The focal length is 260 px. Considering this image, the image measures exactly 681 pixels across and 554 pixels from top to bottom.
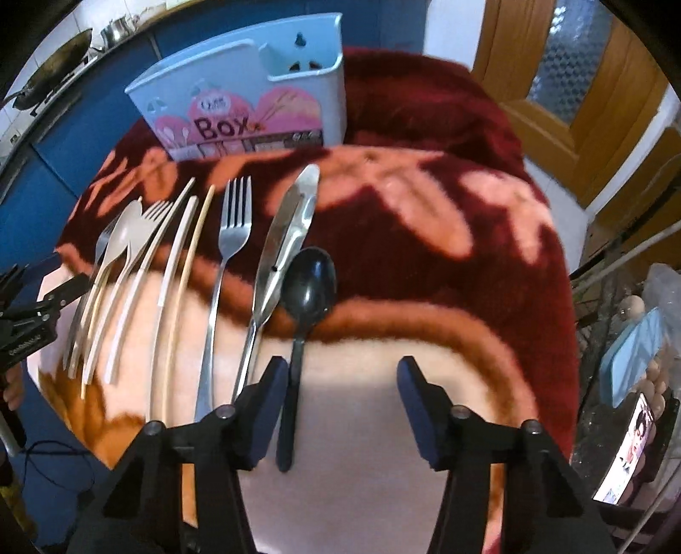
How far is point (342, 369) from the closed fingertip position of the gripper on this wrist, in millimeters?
1

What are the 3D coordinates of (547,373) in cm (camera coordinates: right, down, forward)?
(12.6, 4.7, 11.7)

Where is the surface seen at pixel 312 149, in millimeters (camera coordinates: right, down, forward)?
(-23, -119, 188)

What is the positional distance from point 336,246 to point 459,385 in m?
0.105

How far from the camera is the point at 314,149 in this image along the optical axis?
0.615ft

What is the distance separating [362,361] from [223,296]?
0.294 ft

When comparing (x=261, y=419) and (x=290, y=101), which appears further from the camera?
(x=290, y=101)

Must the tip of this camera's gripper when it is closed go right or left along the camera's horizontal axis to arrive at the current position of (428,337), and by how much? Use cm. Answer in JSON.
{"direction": "right", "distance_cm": 4.5}

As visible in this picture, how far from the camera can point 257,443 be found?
7.0 centimetres

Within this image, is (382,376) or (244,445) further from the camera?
(382,376)

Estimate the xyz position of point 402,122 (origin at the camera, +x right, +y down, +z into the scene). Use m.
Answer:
(0.061, -0.170, 0.211)

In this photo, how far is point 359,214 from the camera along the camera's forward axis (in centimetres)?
16.1

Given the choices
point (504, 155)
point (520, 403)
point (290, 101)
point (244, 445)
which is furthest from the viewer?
point (504, 155)

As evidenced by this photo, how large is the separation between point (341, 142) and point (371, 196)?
3.25 inches

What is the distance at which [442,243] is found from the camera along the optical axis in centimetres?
15.0

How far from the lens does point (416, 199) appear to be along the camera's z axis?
0.163 metres

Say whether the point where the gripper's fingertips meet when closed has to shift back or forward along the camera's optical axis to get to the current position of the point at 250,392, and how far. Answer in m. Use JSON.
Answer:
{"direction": "back", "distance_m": 0.042}

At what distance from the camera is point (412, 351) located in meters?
0.129

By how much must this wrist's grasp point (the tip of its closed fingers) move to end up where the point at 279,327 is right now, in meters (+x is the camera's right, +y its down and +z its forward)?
(-0.034, -0.019, 0.009)

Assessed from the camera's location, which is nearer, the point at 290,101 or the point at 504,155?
the point at 290,101

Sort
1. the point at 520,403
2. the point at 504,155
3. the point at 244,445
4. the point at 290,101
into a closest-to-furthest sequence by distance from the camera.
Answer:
the point at 244,445, the point at 520,403, the point at 290,101, the point at 504,155

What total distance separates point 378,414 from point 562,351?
0.413 ft

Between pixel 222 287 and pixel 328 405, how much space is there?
9.4 centimetres

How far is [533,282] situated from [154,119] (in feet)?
1.112

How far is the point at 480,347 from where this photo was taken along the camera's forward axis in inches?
5.01

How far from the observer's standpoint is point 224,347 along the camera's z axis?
136mm

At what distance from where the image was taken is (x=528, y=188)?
0.165 metres
